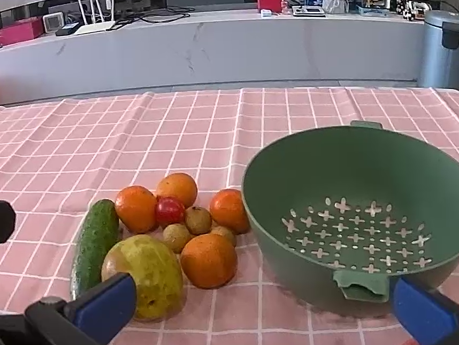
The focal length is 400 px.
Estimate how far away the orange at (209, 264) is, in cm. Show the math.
Physical size ~ 4.4 cm
Endpoints: (202, 235), (215, 287)
Size in the image = sqrt((215 - 202)**2 + (287 - 235)**2) = 54 px
Depth = focal length * physical size / size in the image = 400 * 4.4 / 54 = 32.6 cm
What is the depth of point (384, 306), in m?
0.275
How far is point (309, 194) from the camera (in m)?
0.402
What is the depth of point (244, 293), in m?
0.322
